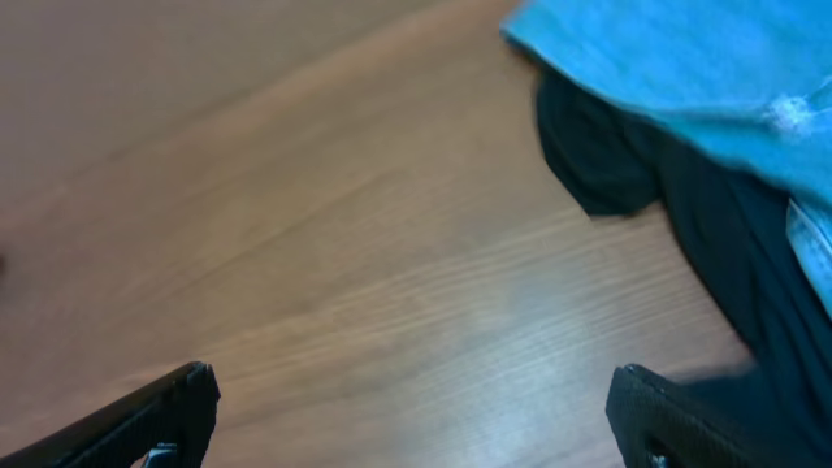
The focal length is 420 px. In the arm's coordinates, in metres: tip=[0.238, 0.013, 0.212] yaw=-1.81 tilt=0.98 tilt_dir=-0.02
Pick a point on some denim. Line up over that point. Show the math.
Denim: at (692, 63)
Going straight down, the gripper lands at: (518, 440)
Error right in the image ≈ 0.169 m
Error up in the image ≈ 0.261 m
Image right, in the arm's axes = (cos(yaw), sin(yaw)) = (cos(-1.81), sin(-1.81)) = (-0.237, -0.972)
Image up, in the arm's axes = (-sin(yaw), cos(yaw)) = (0.972, -0.237)
Move = error right × image right + error up × image up = 0.169 × (-0.237, -0.972) + 0.261 × (0.972, -0.237) = (0.214, -0.226) m
Goal = tip + move = (0.238, 0.013) + (0.214, -0.226) = (0.452, -0.213) m
Distance to move = √(0.214² + (-0.226)²) = 0.311 m
Lined up already (within 0.02 m)? 0.311 ≥ 0.02, so no
